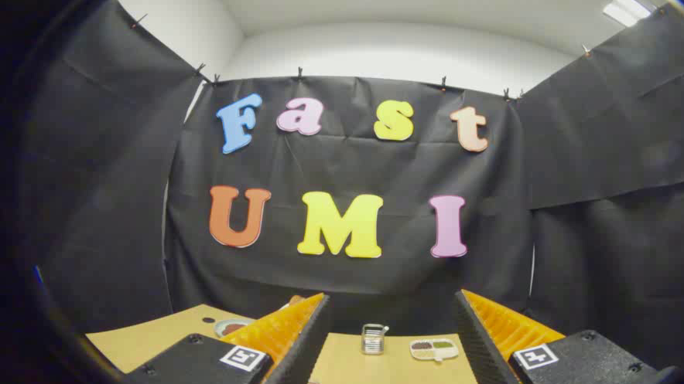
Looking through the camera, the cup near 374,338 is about 687 millimeters away.
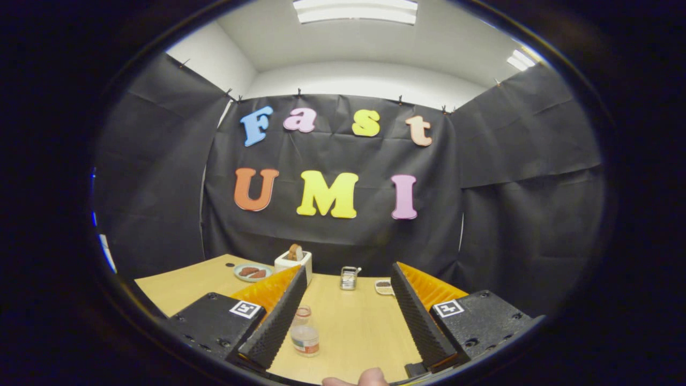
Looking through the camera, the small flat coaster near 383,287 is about 672 millimeters away.
